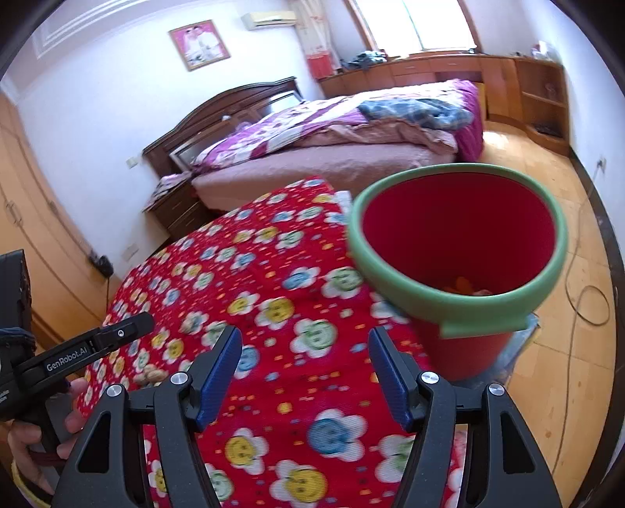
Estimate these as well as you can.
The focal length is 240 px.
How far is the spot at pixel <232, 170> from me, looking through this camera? That's 140.9 centimetres.
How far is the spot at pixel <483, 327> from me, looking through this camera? That's 13.8 centimetres.
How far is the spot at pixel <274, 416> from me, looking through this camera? That's 15.5 centimetres.
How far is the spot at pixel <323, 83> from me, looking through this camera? That's 279.4 centimetres.
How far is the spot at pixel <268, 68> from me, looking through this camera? That's 224.1 centimetres.
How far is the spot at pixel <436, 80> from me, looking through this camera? That's 181.6 centimetres.
